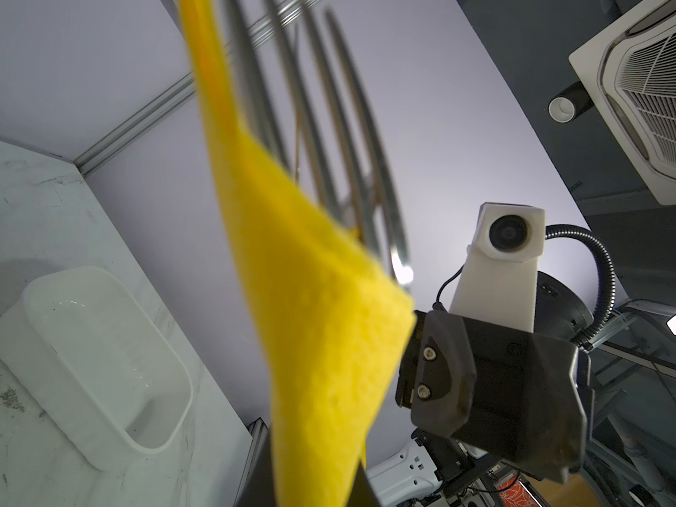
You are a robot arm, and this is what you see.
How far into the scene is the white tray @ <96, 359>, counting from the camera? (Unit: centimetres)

Estimated at 38.0 cm.

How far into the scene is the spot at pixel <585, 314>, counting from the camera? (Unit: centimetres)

Estimated at 25.3 cm.

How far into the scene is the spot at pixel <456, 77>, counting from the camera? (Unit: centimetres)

Estimated at 70.1 cm.

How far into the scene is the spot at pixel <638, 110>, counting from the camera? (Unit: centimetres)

Estimated at 156.0 cm.

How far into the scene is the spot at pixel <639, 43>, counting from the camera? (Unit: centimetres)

Estimated at 142.7 cm.

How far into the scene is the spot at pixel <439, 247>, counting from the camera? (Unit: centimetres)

Estimated at 72.9 cm.

